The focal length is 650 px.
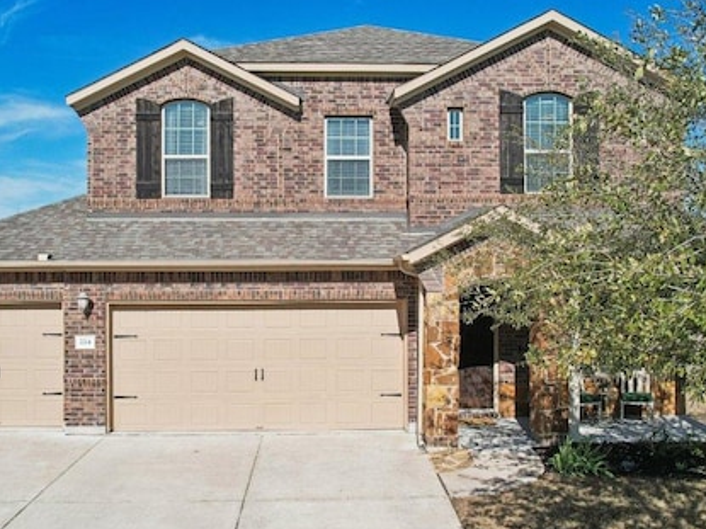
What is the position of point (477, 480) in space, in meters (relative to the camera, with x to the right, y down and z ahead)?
(1.76, 3.07, 9.19)

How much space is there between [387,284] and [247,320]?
264 centimetres

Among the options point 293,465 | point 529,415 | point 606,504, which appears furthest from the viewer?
point 529,415

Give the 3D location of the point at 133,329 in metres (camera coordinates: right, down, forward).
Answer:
(-4.02, 1.18, 11.78)

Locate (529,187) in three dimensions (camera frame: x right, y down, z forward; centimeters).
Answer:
(344, -149, 1276)

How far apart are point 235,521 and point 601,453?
5.75m

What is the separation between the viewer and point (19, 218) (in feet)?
43.5

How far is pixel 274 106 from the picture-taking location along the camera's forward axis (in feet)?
43.6

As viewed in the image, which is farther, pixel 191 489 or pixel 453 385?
pixel 453 385

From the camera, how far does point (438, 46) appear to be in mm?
15243

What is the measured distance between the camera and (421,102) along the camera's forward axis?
499 inches

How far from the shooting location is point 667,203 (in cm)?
578

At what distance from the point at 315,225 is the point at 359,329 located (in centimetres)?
237

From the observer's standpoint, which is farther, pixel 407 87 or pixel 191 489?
pixel 407 87

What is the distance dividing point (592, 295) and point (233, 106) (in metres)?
9.91

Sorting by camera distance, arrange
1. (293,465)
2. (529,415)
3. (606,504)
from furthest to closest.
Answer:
(529,415)
(293,465)
(606,504)

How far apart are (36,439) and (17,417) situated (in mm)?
857

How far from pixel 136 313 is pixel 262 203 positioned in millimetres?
3329

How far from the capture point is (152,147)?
1308cm

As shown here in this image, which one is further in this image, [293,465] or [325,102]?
[325,102]

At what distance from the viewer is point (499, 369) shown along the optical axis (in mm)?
12743

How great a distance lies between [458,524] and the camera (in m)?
7.72

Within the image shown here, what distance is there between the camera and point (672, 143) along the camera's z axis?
5738mm
